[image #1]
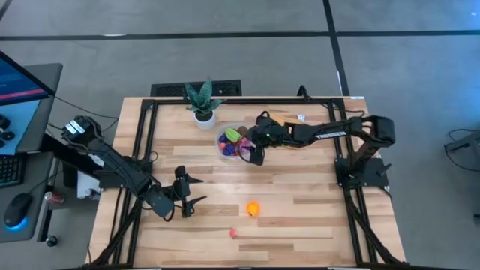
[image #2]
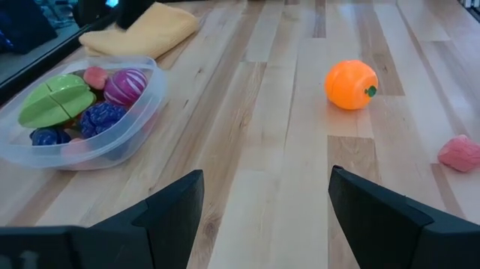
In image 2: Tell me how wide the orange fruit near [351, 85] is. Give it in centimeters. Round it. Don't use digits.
Six centimetres.

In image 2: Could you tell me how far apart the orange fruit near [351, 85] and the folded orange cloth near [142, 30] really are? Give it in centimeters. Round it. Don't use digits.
Forty centimetres.

